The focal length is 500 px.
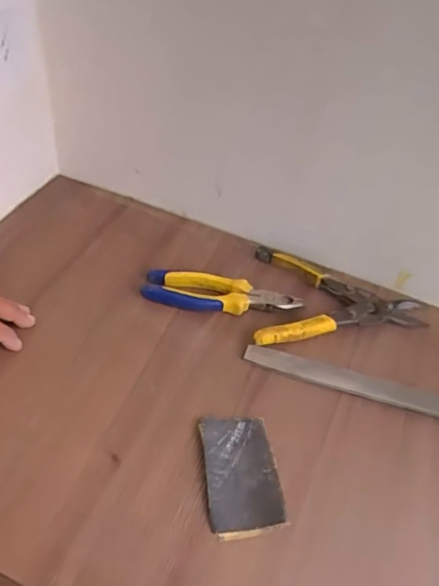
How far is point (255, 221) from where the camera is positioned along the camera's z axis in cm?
74.7

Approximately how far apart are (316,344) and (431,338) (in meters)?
0.153

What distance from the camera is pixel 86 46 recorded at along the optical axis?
58.9 cm

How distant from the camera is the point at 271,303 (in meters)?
0.632

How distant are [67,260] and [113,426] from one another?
0.861 ft

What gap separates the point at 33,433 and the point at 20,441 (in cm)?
1.4

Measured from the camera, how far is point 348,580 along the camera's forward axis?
450 mm

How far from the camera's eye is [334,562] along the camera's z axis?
459mm

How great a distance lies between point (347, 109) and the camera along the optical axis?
0.471 meters

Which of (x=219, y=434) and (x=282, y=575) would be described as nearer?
(x=282, y=575)

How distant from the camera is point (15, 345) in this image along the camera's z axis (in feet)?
1.838

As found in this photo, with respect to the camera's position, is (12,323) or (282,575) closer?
(282,575)

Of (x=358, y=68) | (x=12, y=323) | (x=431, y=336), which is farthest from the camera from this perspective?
(x=431, y=336)

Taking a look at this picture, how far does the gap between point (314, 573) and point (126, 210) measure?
0.530 metres

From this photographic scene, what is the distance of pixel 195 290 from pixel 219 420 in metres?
0.184

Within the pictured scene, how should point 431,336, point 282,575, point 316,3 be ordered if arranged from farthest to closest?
1. point 431,336
2. point 282,575
3. point 316,3

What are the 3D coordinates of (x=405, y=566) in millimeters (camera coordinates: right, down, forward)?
(171, 251, 465)

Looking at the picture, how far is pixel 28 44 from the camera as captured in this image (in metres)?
0.617

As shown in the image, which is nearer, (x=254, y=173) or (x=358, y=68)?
(x=358, y=68)

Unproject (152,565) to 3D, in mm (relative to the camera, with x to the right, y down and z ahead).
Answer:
(-58, 235, 435)

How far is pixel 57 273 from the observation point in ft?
2.178

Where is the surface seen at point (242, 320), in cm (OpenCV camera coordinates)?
(2.8, 3.4, 62.4)

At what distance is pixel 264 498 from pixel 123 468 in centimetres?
13.8
